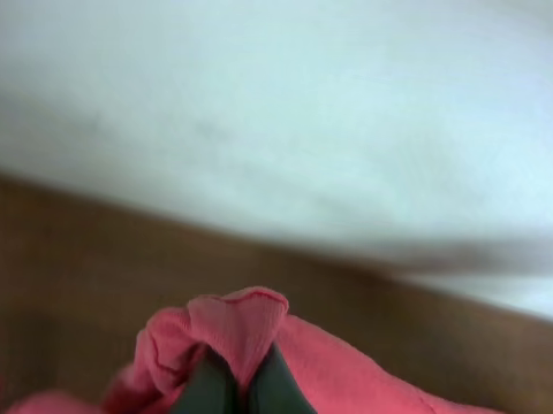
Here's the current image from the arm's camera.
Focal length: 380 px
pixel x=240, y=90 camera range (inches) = 12.5
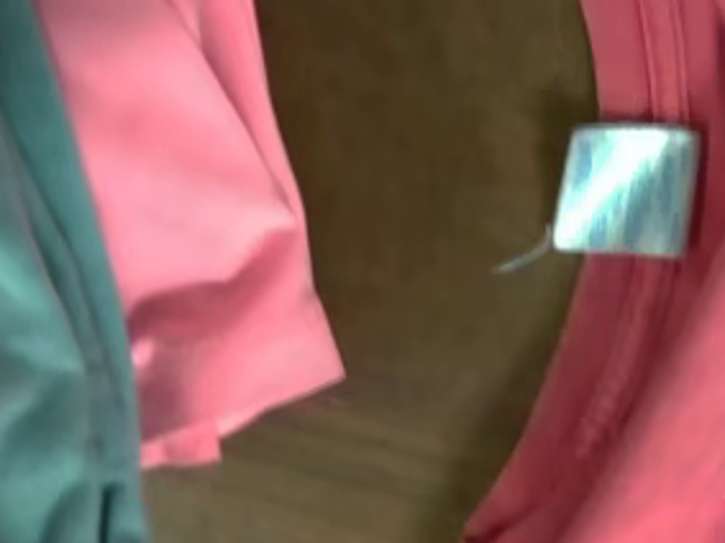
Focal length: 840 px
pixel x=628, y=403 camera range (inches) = 8.6
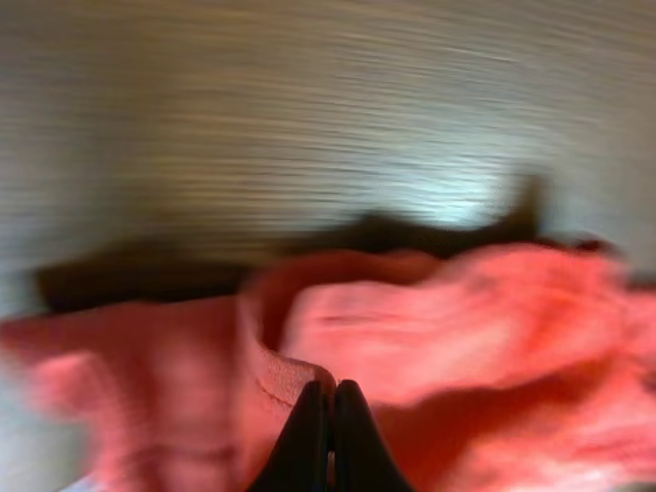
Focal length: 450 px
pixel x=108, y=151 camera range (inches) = 4.0
